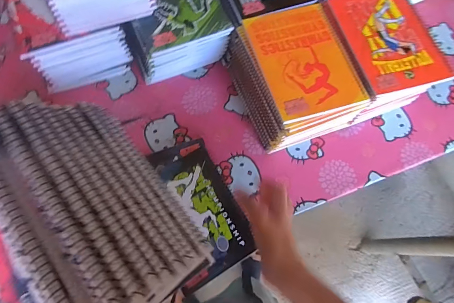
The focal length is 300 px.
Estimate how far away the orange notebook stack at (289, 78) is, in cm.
54.9
